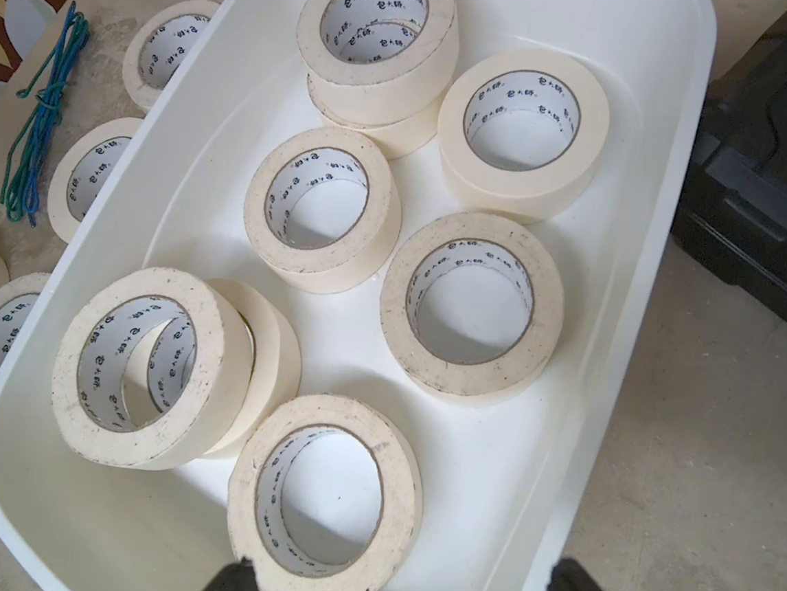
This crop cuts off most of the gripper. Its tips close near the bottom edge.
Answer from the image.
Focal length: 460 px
Q: My fingers need to get to the top cream-beige masking tape roll at column 378, row 20. Left or right, up or down, forward or back, by how much each?
Options: left by 2 cm / up by 13 cm / forward by 38 cm | left by 2 cm / down by 13 cm / forward by 38 cm
A: left by 2 cm / up by 13 cm / forward by 38 cm
Q: how far left-right is the white smooth plastic tub at column 117, row 538 relative to the hand
Options: left by 17 cm | right by 17 cm
A: left by 17 cm
Q: If the end effector travels 55 cm straight along where it's pointed, does it stop short of the art tape at column 465, row 240?
Options: No | Yes
A: No
Q: What's the z-distance of the white smooth plastic tub at column 117, row 538 from the camera?
Options: 18 cm | 28 cm | 7 cm | 11 cm
A: 28 cm
